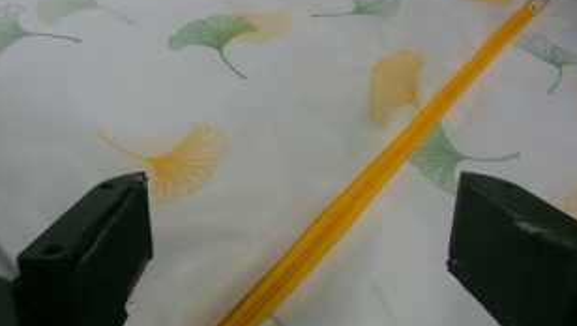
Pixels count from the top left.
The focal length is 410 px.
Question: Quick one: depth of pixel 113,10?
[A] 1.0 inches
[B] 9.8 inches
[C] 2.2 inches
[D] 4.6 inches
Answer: B

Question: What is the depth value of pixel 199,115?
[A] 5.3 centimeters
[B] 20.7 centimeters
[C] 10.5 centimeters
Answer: B

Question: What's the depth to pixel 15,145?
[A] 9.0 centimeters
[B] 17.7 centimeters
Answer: B

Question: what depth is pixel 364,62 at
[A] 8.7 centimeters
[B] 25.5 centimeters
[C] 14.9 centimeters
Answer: B

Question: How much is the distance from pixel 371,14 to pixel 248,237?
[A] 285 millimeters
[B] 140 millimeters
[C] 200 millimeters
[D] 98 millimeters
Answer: C

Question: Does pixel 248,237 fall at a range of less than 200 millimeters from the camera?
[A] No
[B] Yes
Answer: B

